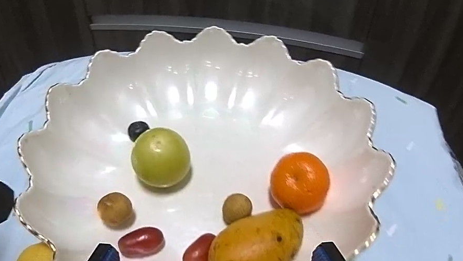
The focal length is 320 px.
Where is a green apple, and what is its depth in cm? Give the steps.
Position in the image: (160, 156)
Edge pixels: (160, 127), (160, 187)
Span in the image = 187 − 127 = 60 px
Real span ≈ 4.7 cm
Distance = focal length × real span / span in the image = 320 × 4.7 / 60 = 25.1 cm
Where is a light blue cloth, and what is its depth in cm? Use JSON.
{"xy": [418, 209], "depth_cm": 25.2}
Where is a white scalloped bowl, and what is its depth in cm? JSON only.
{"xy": [211, 72], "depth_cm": 32.2}
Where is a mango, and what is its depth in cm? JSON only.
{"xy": [255, 247], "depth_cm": 19.1}
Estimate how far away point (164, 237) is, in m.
0.23
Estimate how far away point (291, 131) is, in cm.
29.8
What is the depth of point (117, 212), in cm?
22.7
